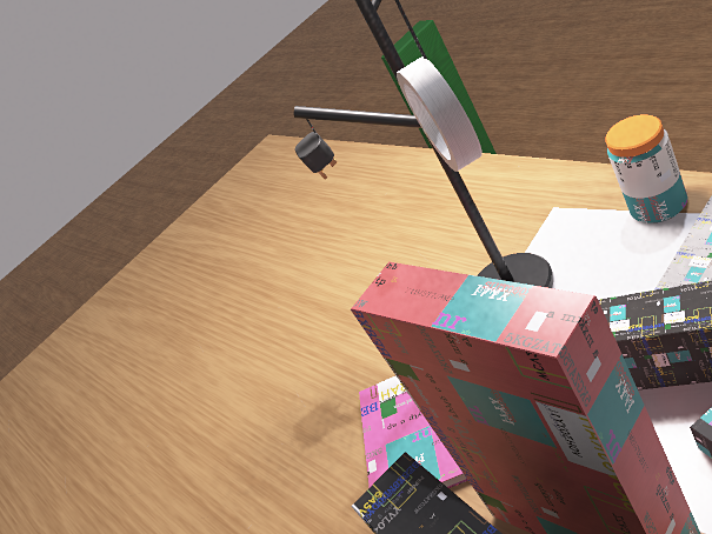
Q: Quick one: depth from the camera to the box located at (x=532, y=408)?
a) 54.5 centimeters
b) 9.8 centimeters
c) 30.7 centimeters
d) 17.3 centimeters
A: a
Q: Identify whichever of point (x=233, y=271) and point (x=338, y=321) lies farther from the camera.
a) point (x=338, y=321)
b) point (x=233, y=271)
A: b
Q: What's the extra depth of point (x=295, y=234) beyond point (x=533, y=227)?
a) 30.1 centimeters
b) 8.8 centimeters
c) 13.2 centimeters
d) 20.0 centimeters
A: a
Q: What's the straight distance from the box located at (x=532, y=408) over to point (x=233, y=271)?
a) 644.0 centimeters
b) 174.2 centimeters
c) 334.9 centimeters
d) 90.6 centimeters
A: d
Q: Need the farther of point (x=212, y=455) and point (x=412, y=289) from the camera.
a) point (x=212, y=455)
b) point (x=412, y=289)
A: a
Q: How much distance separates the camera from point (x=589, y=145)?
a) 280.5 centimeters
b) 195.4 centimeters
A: a
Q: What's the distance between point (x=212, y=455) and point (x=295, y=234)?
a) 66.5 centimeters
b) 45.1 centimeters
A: b
